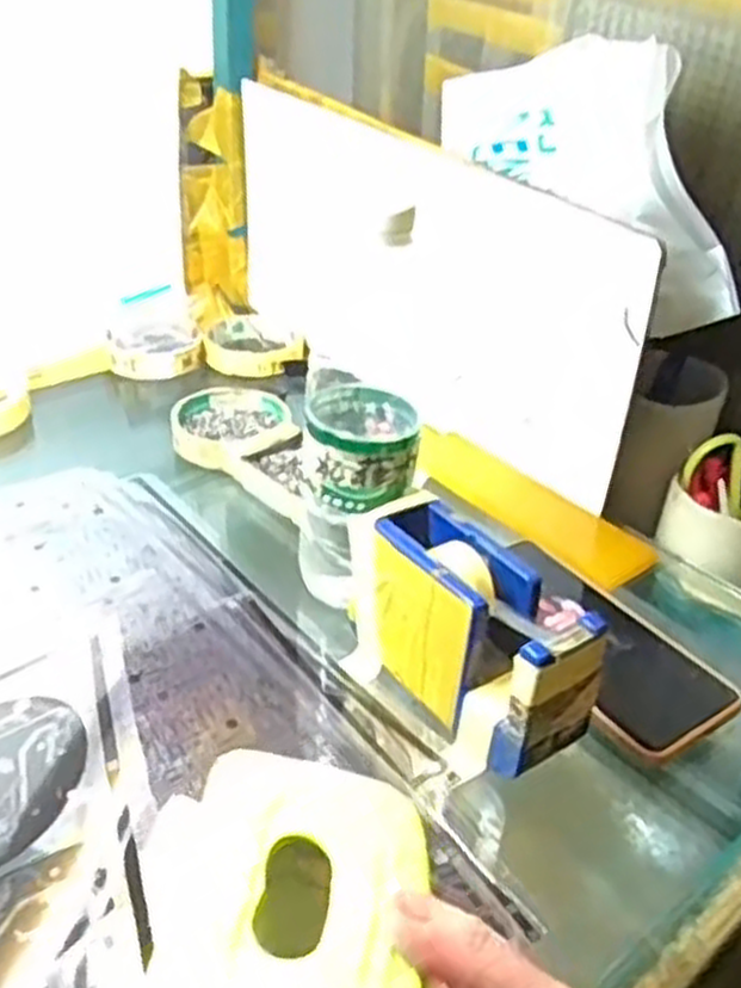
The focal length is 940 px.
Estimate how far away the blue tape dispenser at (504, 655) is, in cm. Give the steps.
Endpoints: (462, 518), (462, 779)
Actual span ~ 12.6 cm
Span in the image = 779 - 518 = 261 px
Depth = focal length * actual span / span in the image = 940 * 12.6 / 261 = 45.4 cm
